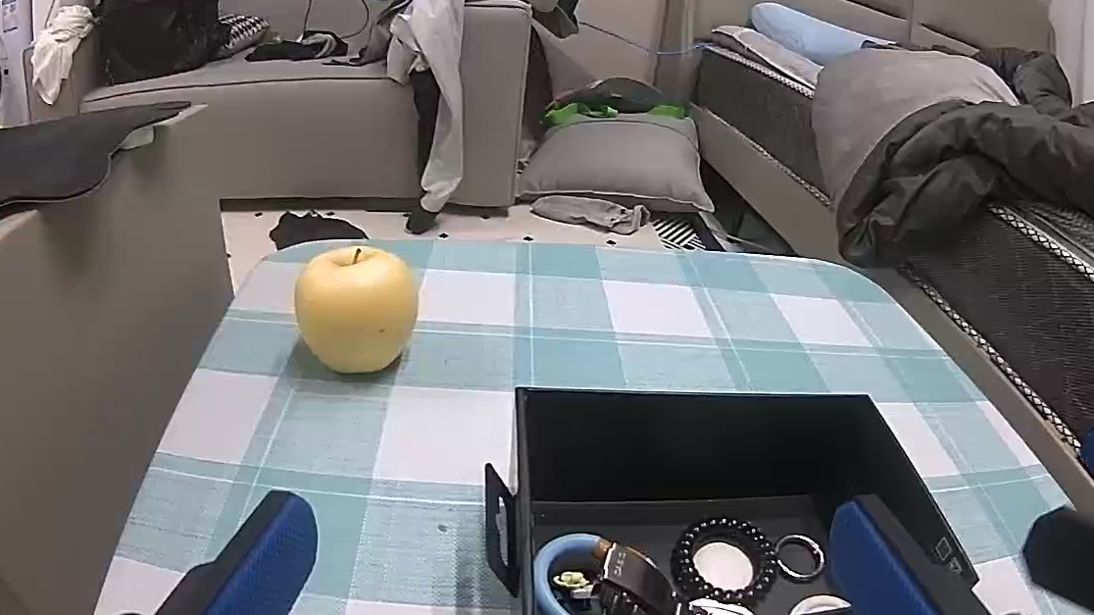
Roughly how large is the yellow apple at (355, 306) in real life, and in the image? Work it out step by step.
Physical span ≈ 7.4 cm
Endpoints: (355, 245), (355, 373)
Span in the image = 373 - 245 = 128 px
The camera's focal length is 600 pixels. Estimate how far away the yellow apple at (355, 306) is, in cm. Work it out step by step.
Depth = focal length × physical span / span in the image = 600 × 7.4 / 128 = 34.7 cm
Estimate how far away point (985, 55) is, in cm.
134.9
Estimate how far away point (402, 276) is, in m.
0.337
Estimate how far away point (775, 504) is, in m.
0.301
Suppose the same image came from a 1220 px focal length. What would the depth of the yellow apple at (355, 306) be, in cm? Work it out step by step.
Depth = focal length × physical span / span in the image = 1220 × 7.4 / 128 = 70.5 cm
